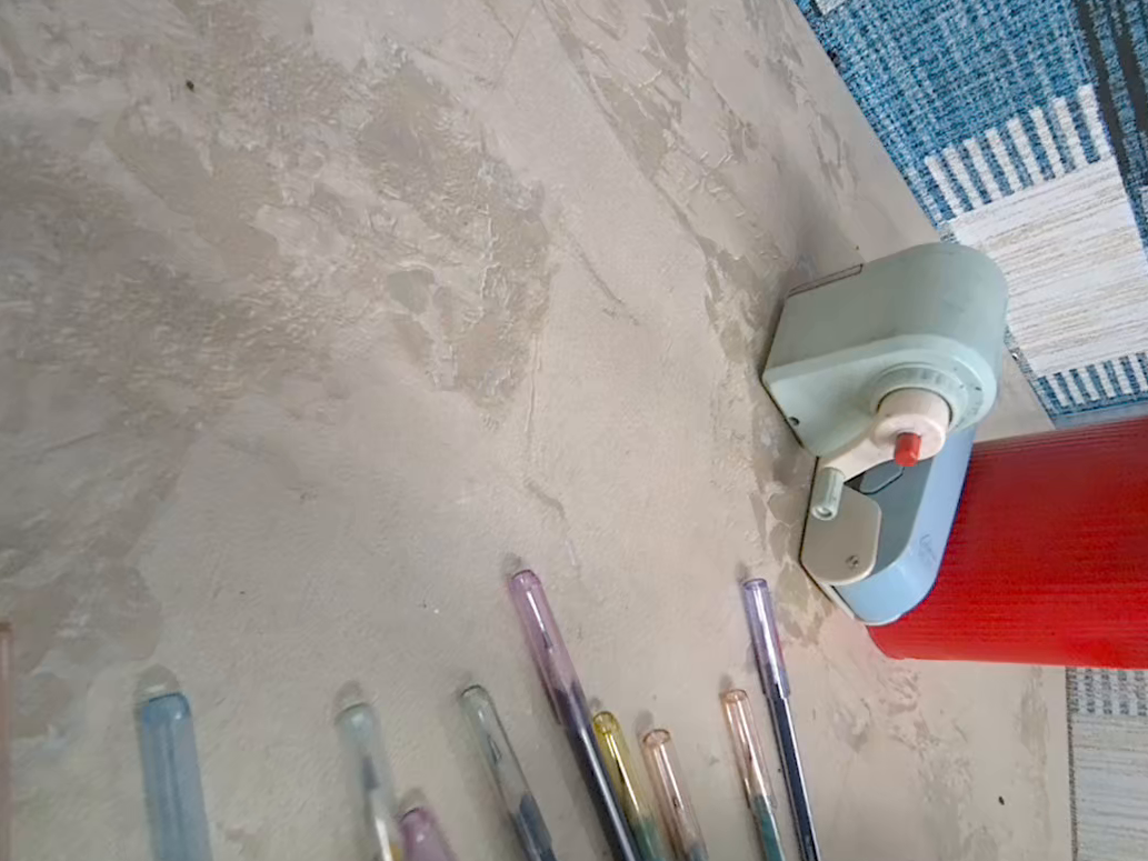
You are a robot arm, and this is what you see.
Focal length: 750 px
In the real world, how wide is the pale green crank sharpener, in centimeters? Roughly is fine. 10 centimeters
